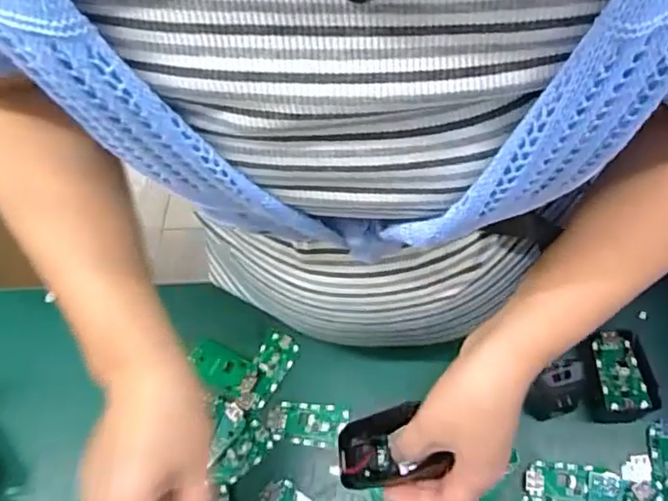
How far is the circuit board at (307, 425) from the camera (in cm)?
45.9
